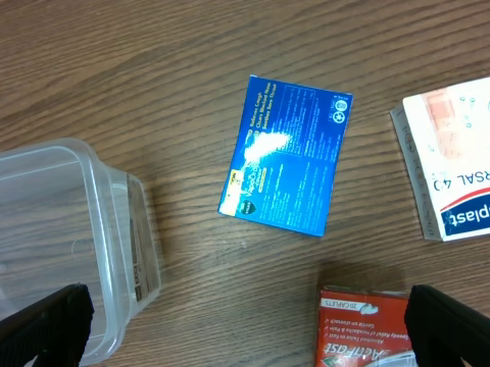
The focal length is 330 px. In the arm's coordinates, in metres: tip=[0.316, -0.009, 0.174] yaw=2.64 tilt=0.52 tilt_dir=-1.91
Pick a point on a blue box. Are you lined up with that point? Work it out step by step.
Blue box: at (295, 115)
Going straight down, the gripper lands at: (265, 242)
Offset right in the picture: about 0.024 m
Offset up in the picture: about 0.100 m
Picture right, in the arm's axes = (cos(yaw), sin(yaw)) = (cos(2.64), sin(2.64)) = (-0.877, 0.481)
Picture up, in the arm's axes = (-sin(yaw), cos(yaw)) = (-0.481, -0.877)
Move = offset right * picture right + offset up * picture up = 0.024 * (-0.877, 0.481) + 0.100 * (-0.481, -0.877) = (-0.069, -0.076) m
New position = tip + move = (0.316, -0.009) + (-0.069, -0.076) = (0.247, -0.085) m
Length of the move = sqrt((-0.069)^2 + (-0.076)^2) = 0.103 m
Lined up (within 0.02 m)? 0.103 >= 0.02, so no
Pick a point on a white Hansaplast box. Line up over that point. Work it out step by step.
White Hansaplast box: at (475, 162)
Going straight down, the gripper lands at: (265, 242)
Offset right in the picture: about 0.148 m
Offset up in the picture: about 0.062 m
Picture right, in the arm's axes = (cos(yaw), sin(yaw)) = (cos(2.64), sin(2.64)) = (-0.877, 0.481)
Picture up, in the arm's axes = (-sin(yaw), cos(yaw)) = (-0.481, -0.877)
Move = offset right * picture right + offset up * picture up = 0.148 * (-0.877, 0.481) + 0.062 * (-0.481, -0.877) = (-0.160, 0.017) m
New position = tip + move = (0.316, -0.009) + (-0.160, 0.017) = (0.156, 0.008) m
Length of the move = sqrt((-0.160)^2 + 0.017^2) = 0.161 m
Already lined up (within 0.02 m)? 0.161 >= 0.02, so no
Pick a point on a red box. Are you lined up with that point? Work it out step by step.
Red box: at (363, 339)
Going straight down, the gripper lands at: (265, 242)
Offset right in the picture: about 0.070 m
Offset up in the picture: about -0.063 m
Picture right, in the arm's axes = (cos(yaw), sin(yaw)) = (cos(2.64), sin(2.64)) = (-0.877, 0.481)
Picture up, in the arm's axes = (-sin(yaw), cos(yaw)) = (-0.481, -0.877)
Move = offset right * picture right + offset up * picture up = 0.070 * (-0.877, 0.481) + (-0.063) * (-0.481, -0.877) = (-0.031, 0.089) m
New position = tip + move = (0.316, -0.009) + (-0.031, 0.089) = (0.285, 0.080) m
Length of the move = sqrt((-0.031)^2 + 0.089^2) = 0.094 m
Lined up (within 0.02 m)? 0.094 >= 0.02, so no
